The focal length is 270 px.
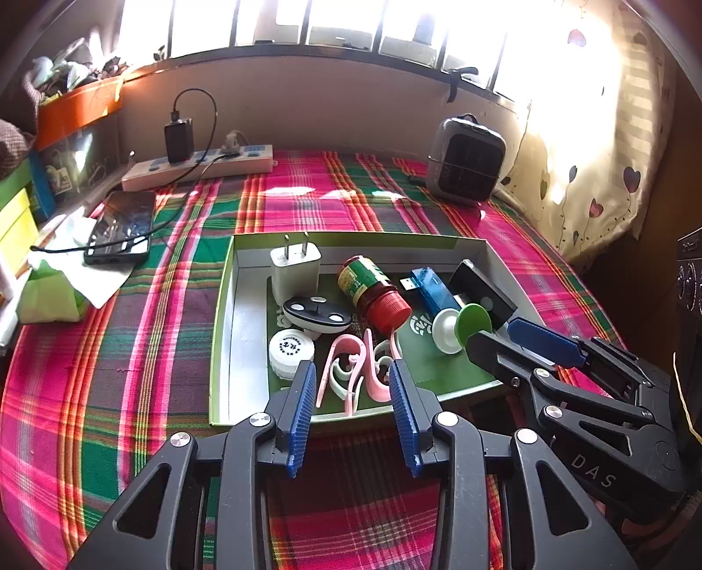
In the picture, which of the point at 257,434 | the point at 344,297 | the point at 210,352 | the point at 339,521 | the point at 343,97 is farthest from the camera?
the point at 343,97

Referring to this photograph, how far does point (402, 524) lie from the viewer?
108mm

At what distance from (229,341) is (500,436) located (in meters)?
0.161

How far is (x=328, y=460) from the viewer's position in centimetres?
13.1

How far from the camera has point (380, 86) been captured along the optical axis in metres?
0.407

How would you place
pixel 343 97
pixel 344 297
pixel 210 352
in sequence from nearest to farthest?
pixel 210 352 → pixel 344 297 → pixel 343 97

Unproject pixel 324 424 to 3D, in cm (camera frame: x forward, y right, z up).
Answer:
(11.4, -1.2, -5.8)

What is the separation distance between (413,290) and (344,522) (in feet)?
0.577

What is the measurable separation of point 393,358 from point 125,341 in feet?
0.645

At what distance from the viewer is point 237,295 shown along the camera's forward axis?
0.196 meters

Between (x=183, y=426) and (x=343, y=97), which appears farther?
(x=343, y=97)

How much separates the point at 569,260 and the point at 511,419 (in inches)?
21.50

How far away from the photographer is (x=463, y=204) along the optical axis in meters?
0.394

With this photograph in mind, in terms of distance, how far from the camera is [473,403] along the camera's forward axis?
0.512 ft

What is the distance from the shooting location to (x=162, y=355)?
5.98 inches

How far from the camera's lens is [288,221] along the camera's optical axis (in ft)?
0.902

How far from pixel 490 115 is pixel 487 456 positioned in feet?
2.212

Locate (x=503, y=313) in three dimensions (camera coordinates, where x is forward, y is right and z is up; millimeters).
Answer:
(203, 130, -13)

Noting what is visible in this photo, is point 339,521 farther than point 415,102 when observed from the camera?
No

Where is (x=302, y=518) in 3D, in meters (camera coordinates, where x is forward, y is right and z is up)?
(0.106, -0.025, -0.115)

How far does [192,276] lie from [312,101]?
42.0cm

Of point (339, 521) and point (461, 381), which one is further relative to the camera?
point (461, 381)

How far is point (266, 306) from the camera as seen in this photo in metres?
0.194
